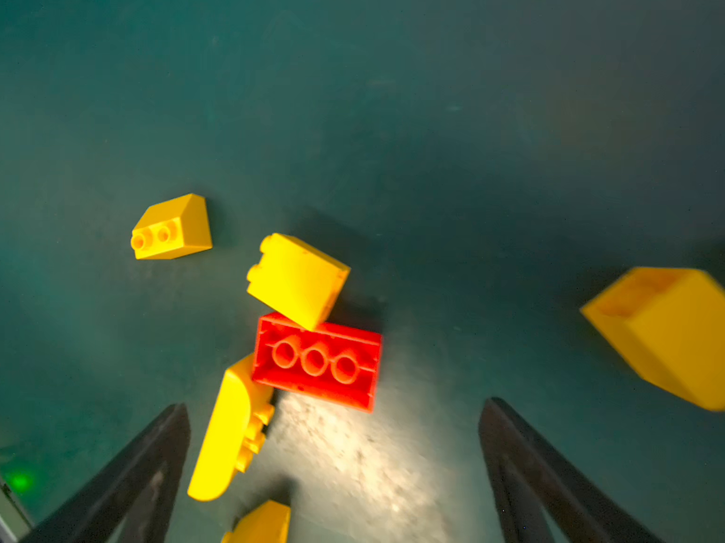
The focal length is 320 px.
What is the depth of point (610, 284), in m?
0.153
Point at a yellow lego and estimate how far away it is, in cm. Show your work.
Location: (297, 279)
Edges: (277, 311), (312, 247)
Apparent size = √((312 − 277)² + (311 − 247)²) = 73 px
Actual size ≈ 3.3 cm
Depth = focal length × actual size / apparent size = 320 × 3.3 / 73 = 14.5 cm
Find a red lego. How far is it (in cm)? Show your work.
Location: (325, 363)
Edges: (255, 346), (377, 373)
Apparent size = √((377 − 255)² + (373 − 346)²) = 125 px
Actual size ≈ 6.1 cm
Depth = focal length × actual size / apparent size = 320 × 6.1 / 125 = 15.6 cm
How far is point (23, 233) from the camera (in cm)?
23.8
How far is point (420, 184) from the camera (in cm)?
17.5
